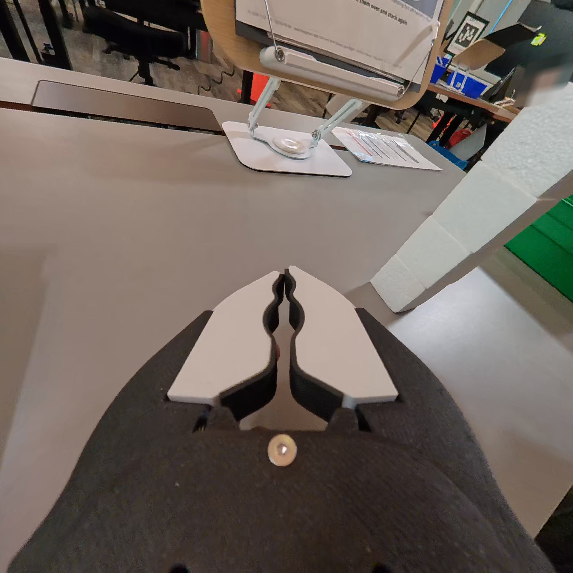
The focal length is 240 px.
The surface at (434, 86) is at a depth of 72.7in.
The estimated depth of the bare grey table at (155, 217) from the camera is 10.2in.
The direct distance between the surface at (538, 513) and the surface at (339, 53) works out to 19.1in.
The distance between the lens and the surface at (295, 434) is 2.1in.
